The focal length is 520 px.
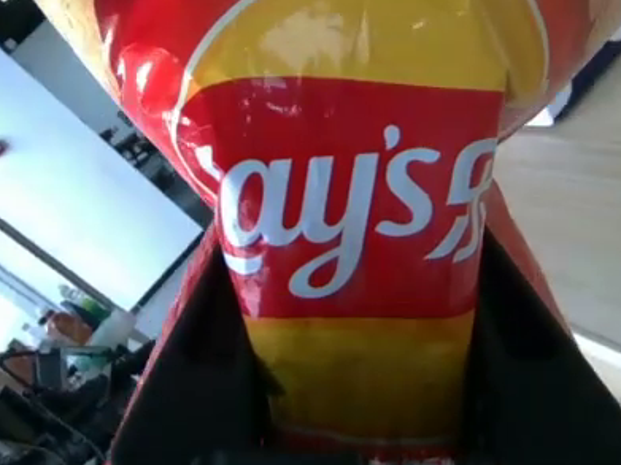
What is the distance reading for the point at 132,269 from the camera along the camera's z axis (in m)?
3.705

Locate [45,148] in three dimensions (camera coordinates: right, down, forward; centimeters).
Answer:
(-174.5, -55.6, 340.0)

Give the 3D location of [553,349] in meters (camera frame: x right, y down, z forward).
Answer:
(0.036, 0.018, 0.078)

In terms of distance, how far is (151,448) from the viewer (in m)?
0.068

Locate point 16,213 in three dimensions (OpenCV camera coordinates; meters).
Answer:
(-1.926, -0.127, 3.394)

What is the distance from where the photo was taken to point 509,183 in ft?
1.291

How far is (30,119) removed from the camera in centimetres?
334.0

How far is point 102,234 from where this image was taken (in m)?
3.604

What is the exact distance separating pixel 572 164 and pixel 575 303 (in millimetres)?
118

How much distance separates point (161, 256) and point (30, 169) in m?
1.027

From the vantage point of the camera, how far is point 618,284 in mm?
267

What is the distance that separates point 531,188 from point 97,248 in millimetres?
3616

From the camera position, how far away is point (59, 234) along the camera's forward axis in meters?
3.504

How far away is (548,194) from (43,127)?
3634 millimetres

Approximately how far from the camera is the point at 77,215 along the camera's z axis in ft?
11.604

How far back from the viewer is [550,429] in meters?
0.068
